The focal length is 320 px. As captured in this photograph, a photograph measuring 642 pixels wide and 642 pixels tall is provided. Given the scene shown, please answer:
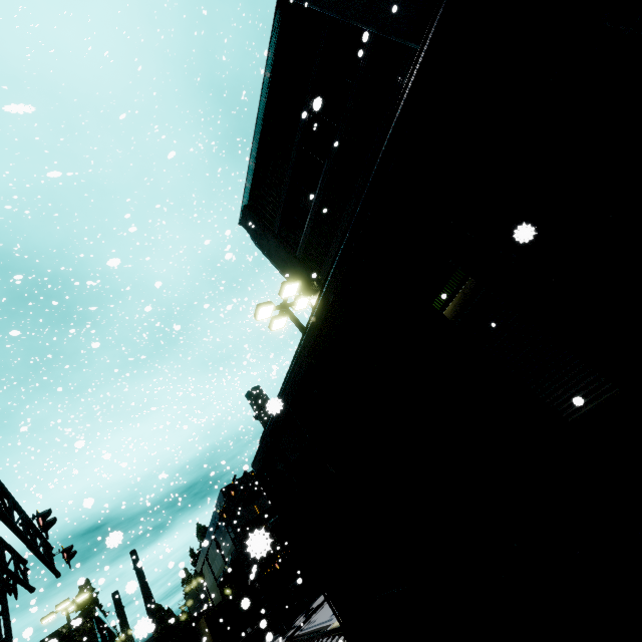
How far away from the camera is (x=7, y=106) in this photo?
1.55m

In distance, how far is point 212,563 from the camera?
128ft

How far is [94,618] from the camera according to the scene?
27938 mm

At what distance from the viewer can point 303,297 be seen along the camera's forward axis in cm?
1290

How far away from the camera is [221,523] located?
31.4m

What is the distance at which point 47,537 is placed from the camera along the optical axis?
10.2 m

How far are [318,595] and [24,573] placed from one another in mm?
20774

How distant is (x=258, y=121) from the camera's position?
40.4ft

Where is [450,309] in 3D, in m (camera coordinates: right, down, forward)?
(3.42, -0.30, 8.45)

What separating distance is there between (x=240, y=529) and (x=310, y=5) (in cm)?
3017

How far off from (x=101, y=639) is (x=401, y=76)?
2070 inches

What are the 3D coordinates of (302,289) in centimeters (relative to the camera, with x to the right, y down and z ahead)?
(-73, -124, 1263)

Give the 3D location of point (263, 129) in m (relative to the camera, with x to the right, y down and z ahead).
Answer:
(-2.25, -7.44, 12.50)

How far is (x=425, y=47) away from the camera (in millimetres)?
2461

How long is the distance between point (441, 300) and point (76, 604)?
6436 centimetres

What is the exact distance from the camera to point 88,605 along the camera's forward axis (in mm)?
44750
